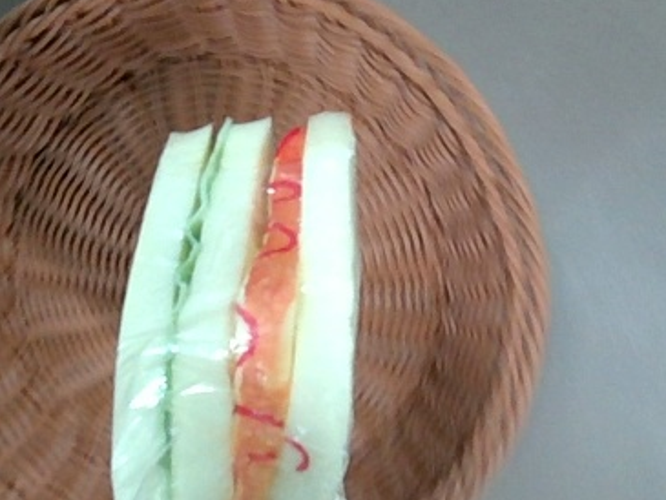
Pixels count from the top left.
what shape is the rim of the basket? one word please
round

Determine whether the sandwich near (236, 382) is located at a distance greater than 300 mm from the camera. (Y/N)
N.

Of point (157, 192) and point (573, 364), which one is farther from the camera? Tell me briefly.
Point (573, 364) is further.

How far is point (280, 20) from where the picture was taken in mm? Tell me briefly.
299 mm or so.

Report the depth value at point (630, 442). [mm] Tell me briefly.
Approximately 359 mm.

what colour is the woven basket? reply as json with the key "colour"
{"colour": "brown"}

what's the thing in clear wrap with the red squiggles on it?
a toy sandwich

